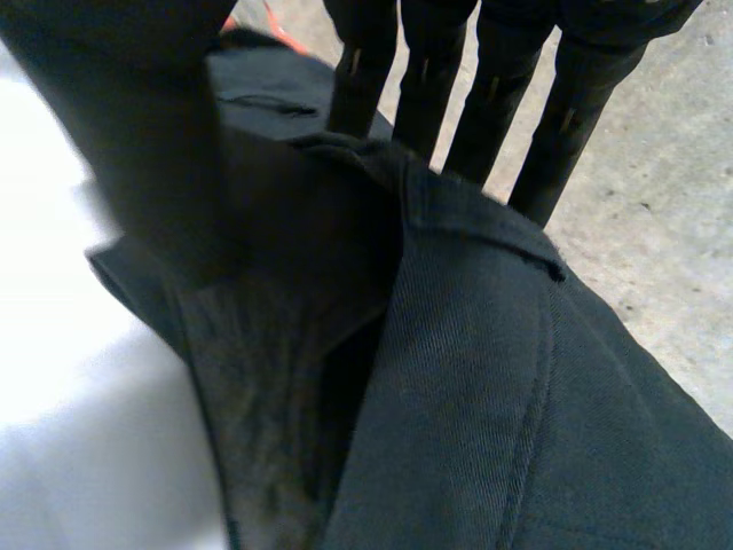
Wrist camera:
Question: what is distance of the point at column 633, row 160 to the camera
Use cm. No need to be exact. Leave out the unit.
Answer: 51

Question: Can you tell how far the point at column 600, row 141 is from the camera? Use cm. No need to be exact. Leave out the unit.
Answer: 52

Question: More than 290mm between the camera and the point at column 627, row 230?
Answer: yes

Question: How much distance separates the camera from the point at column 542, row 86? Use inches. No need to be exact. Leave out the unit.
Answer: 22

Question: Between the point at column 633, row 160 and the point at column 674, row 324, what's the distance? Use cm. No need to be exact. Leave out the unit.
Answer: 19

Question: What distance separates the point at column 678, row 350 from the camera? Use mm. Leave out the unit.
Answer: 501

